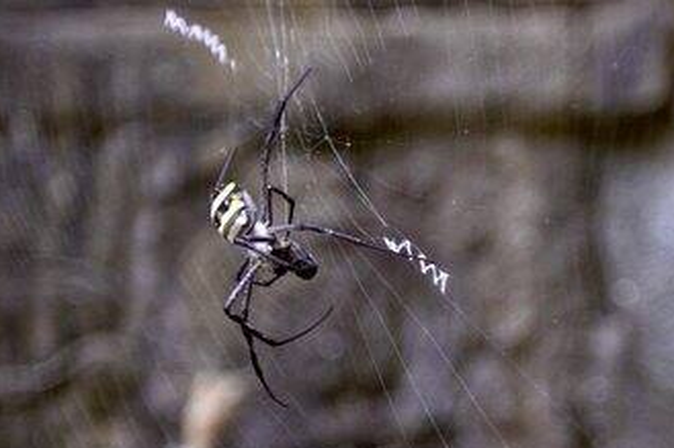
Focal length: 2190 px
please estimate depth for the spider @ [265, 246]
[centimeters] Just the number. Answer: 40.7
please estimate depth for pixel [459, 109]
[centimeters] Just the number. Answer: 46.0
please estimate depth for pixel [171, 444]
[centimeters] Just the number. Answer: 46.3
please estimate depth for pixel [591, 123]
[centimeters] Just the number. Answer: 46.2
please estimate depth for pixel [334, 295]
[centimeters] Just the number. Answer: 45.6
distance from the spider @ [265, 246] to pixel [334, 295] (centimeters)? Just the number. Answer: 5.0
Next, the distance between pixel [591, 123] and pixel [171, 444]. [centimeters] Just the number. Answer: 11.2
